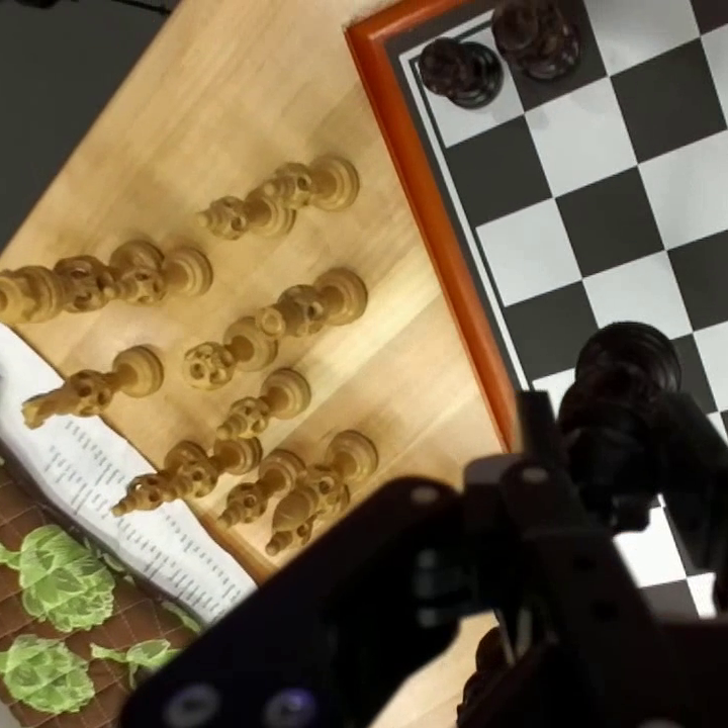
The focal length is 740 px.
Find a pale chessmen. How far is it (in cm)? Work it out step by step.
Pixel: (91, 387)
Edges: (23, 418), (160, 363)
Apparent span = √((160 − 23)² + (418 − 363)²) = 148 px
Actual span ≈ 8.4 cm
Distance = focal length × actual span / apparent span = 740 × 8.4 / 148 = 42.0 cm
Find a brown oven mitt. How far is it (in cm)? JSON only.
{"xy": [59, 623], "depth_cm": 48.5}
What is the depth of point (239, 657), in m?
0.09
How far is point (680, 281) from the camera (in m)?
0.34
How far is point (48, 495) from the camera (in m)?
0.49
